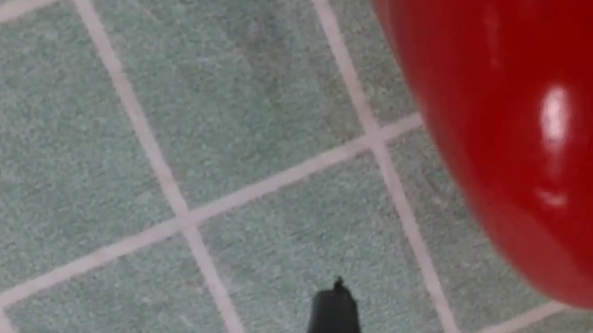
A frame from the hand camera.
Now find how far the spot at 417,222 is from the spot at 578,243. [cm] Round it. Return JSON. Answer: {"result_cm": 5}
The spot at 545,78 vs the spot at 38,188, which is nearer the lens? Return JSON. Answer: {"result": "spot at 545,78"}
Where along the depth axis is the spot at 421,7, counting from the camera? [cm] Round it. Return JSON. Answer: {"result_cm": 11}
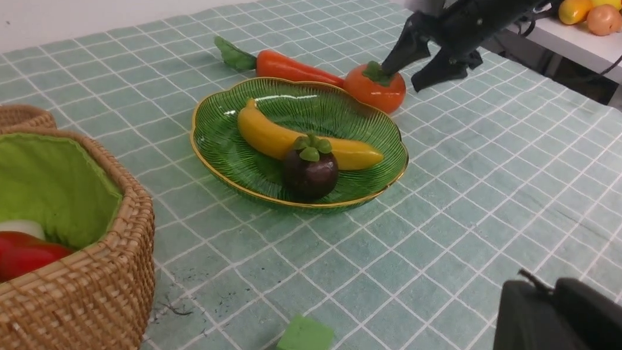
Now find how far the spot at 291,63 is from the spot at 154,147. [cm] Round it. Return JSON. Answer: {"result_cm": 22}
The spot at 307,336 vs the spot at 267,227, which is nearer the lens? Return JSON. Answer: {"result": "spot at 307,336"}
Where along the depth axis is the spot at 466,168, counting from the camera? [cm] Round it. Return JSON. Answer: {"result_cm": 69}
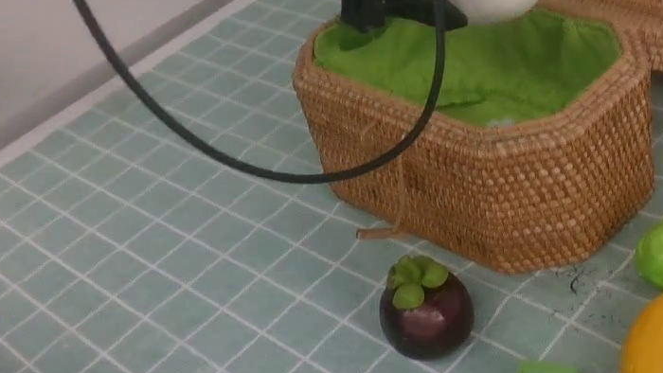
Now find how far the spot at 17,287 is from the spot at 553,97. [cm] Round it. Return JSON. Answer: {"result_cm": 48}
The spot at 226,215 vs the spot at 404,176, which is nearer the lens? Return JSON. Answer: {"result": "spot at 404,176"}
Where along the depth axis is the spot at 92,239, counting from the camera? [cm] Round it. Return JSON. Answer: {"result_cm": 80}
